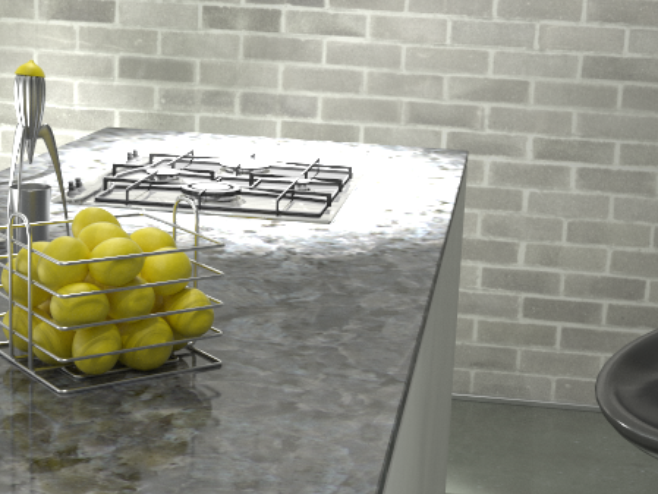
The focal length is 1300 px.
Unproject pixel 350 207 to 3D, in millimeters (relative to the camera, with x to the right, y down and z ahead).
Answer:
(40, -72, 2378)

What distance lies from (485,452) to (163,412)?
8.76 feet

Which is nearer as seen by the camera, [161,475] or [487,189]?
[161,475]

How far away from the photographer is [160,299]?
1.47 meters

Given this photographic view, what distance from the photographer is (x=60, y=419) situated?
127 centimetres

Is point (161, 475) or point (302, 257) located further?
point (302, 257)

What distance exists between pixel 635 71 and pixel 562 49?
0.77 feet

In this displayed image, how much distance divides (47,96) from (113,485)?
333 centimetres

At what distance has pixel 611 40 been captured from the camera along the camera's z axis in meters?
4.00

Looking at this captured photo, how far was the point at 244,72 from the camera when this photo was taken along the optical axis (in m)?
4.18

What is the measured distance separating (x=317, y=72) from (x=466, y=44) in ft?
1.59

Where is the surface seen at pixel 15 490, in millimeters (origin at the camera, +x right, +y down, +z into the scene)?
(-266, 207, 1110)

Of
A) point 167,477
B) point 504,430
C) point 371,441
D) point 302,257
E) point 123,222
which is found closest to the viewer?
point 167,477

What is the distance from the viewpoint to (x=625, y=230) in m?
4.12

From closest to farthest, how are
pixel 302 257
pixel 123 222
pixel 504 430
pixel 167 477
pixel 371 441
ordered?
pixel 167 477
pixel 371 441
pixel 302 257
pixel 123 222
pixel 504 430

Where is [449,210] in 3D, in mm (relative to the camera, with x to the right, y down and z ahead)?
(221, -67, 2389)

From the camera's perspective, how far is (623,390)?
1943 millimetres

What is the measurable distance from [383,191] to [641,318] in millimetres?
1886

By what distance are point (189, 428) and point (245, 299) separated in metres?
0.48

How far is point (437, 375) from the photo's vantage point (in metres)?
2.26

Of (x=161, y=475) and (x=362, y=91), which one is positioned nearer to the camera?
(x=161, y=475)

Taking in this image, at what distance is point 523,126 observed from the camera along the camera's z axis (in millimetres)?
4093

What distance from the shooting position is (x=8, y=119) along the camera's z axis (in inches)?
171
